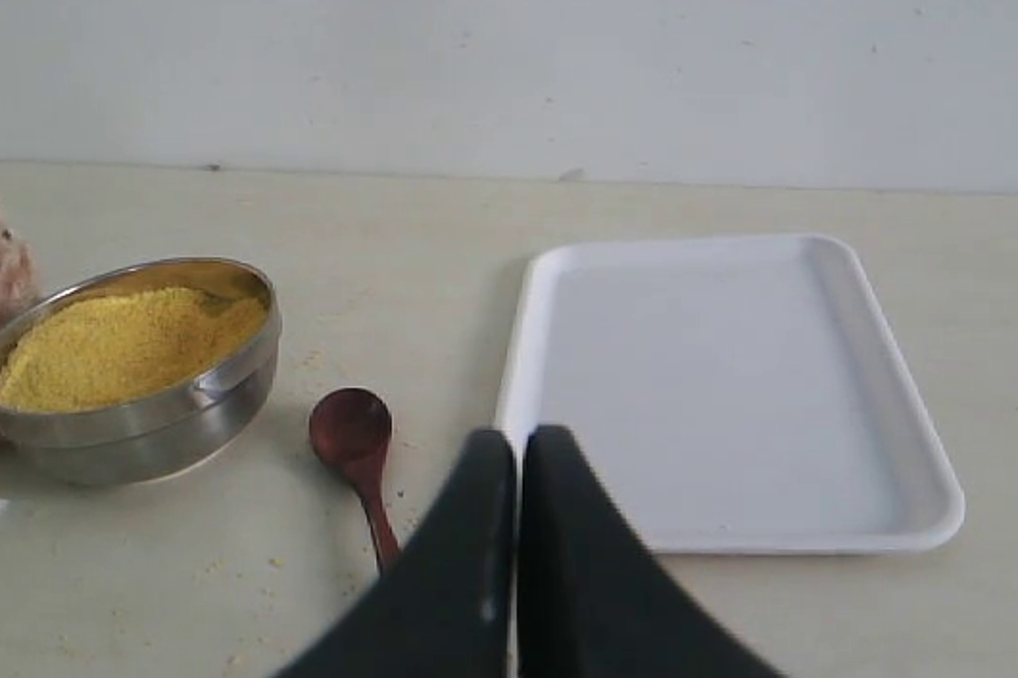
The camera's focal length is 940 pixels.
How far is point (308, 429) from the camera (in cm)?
46.1
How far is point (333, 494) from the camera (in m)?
0.436
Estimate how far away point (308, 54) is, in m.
0.732
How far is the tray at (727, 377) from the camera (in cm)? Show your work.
True span ≈ 19.8 cm
Opposite edges: (500, 393), (919, 393)
Span in pixels = 919 - 500 = 419 px
Depth = focal length × true span / span in pixels = 940 × 19.8 / 419 = 44.4 cm
